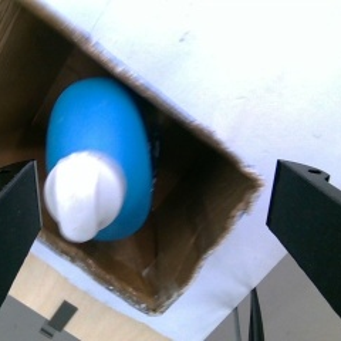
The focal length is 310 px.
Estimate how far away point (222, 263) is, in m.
0.342
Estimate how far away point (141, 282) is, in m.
0.188
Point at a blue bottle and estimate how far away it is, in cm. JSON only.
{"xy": [101, 167], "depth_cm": 12.3}
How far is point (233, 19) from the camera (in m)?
0.282
